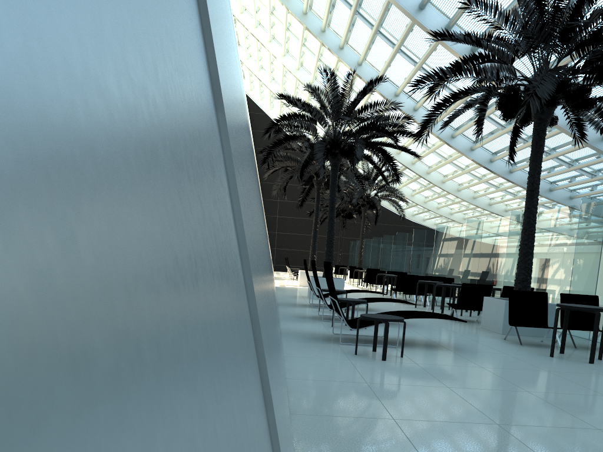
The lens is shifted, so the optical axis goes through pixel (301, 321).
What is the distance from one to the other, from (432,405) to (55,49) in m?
4.46

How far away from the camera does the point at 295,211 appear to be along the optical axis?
39.6 metres

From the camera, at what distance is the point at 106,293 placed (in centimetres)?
23

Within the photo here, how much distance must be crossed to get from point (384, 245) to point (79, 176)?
26.8m

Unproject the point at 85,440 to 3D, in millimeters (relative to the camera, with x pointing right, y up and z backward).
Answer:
(-77, -42, -183)

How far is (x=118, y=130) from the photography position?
0.29m

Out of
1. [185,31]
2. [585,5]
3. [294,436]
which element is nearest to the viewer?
[185,31]

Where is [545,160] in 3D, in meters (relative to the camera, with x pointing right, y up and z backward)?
(8.90, 5.88, -18.72)

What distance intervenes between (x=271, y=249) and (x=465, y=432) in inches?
1450

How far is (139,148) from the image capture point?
340mm

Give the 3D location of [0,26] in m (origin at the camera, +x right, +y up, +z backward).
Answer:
(-0.10, 0.10, -0.17)

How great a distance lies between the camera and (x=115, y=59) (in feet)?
1.03

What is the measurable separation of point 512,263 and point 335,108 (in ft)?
21.3

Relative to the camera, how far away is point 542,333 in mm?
9760

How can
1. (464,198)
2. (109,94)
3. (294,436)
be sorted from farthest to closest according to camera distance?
(464,198)
(294,436)
(109,94)

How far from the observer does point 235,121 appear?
1.94 m

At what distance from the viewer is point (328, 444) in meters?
3.30

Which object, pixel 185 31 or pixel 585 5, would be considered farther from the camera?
pixel 585 5

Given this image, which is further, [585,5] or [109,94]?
[585,5]

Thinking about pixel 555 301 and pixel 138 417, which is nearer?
pixel 138 417

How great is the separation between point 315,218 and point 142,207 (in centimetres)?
2125

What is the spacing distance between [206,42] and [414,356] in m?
5.88

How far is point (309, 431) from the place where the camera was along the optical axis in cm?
354
